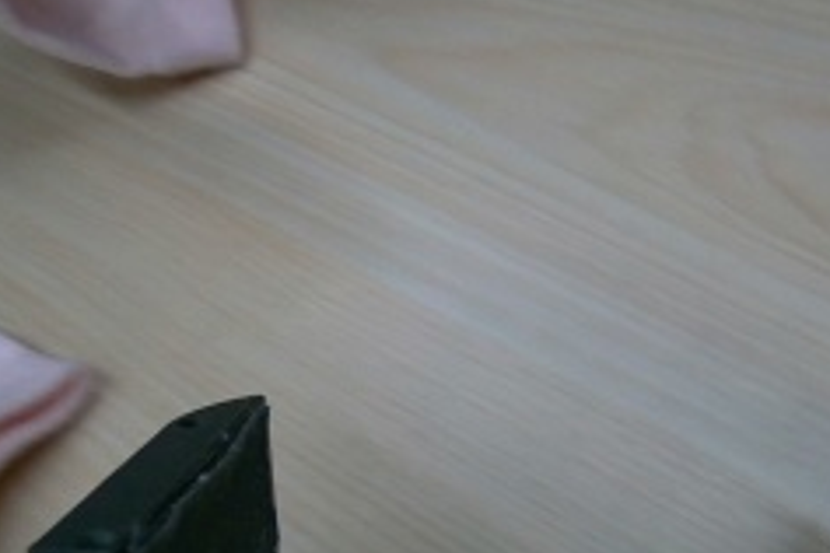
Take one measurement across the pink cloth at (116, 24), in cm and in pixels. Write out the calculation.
True span ≈ 6.0 cm
Opposite edges: (1, 24), (239, 24)
Span in the image = 239 − 1 = 238 px
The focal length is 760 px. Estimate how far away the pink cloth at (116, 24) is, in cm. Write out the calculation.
Depth = focal length × true span ÷ span in the image = 760 × 6.0 ÷ 238 = 19.2 cm
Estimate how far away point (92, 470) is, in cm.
13.5
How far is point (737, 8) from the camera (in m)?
0.169
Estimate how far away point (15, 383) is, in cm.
14.3
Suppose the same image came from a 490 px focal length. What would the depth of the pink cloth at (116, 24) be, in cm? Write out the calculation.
Depth = focal length × true span ÷ span in the image = 490 × 6.0 ÷ 238 = 12.4 cm
